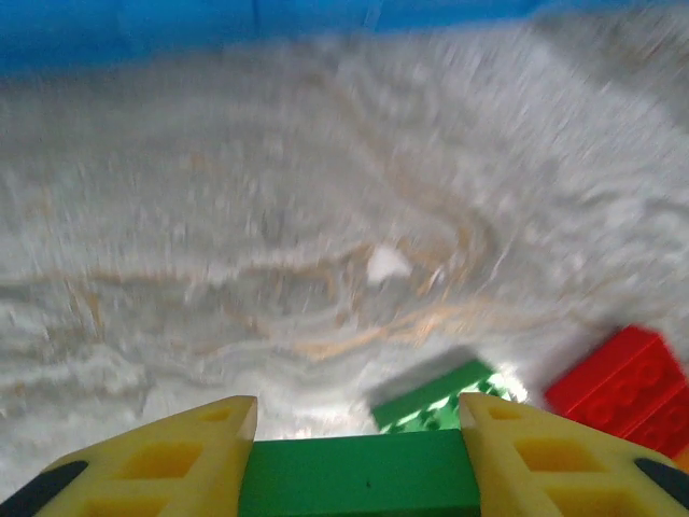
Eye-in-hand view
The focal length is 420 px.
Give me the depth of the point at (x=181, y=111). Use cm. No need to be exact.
18 cm.
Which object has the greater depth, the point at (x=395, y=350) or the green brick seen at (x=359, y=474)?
The point at (x=395, y=350).
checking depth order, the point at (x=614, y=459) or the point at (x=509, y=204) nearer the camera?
The point at (x=614, y=459).
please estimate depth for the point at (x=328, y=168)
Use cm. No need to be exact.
20 cm.
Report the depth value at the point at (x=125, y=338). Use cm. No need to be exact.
19 cm.
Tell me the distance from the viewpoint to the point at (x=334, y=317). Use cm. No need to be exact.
20 cm.
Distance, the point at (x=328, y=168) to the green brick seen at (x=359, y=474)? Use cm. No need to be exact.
14 cm.
